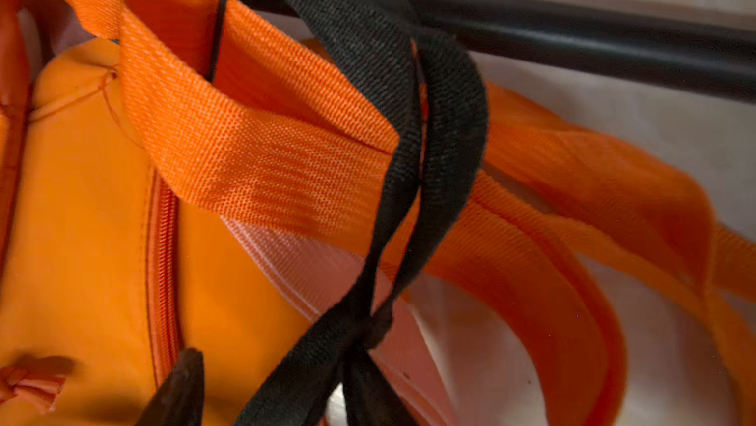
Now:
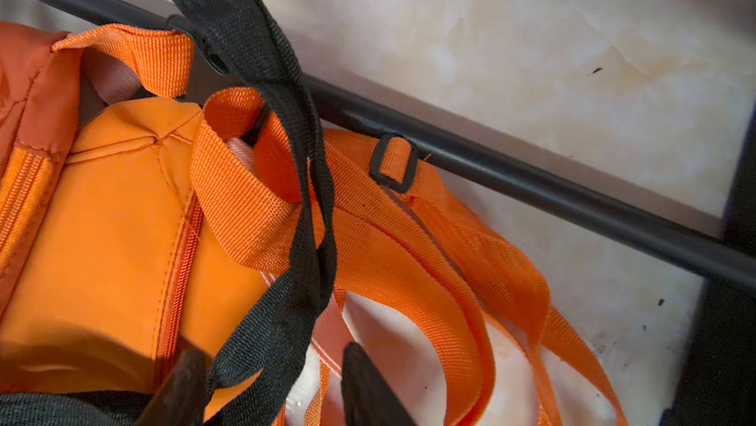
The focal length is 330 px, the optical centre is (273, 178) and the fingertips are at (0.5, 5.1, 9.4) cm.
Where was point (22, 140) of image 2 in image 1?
out of view
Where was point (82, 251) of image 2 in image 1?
[63, 217]
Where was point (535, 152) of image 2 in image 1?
[688, 14]
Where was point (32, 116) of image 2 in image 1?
out of view
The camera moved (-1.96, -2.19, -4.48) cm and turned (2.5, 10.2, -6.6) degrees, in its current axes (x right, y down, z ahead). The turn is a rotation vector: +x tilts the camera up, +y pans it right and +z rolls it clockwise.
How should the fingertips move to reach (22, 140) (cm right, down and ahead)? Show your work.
Match in image 1: out of view, so can't triangulate
Depth by eye ≈ 15.3 cm
Right of the camera ≈ -11.6 cm
Down from the camera ≈ -1.6 cm
Offset = (right, down, depth) - fingertips = (-11.6, -1.6, 15.3) - (0.5, 5.1, 9.4) = (-12.1, -6.7, 5.9) cm
If I closed now, would that point be between the fingertips? no
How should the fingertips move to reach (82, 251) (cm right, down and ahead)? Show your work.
Match in image 1: (63, 217)
Lens distortion: small
With the camera's turn undone = (63, 217) rotated by (-2.5, -10.2, 6.6) degrees = (-37, 207)
Parallax in x = -37 - 82 = -119 px
Pixels from centre = -37 - 273 = -310 px
Depth = (focal length * move right - pixels from centre * move ahead) / parallax = (330 * (-1.96) - (-310) * (-4.48)) / (-119) = (-646.8 - 1388.8) / (-119) = -2035.6 / (-119) = 17.1 cm
Right of the camera ≈ -9.9 cm
Down from the camera ≈ 3.5 cm
Offset = (right, down, depth) - fingertips = (-9.9, 3.5, 17.1) - (0.5, 5.1, 9.4) = (-10.4, -1.6, 7.7) cm
If I closed now, would that point be between the fingertips? no
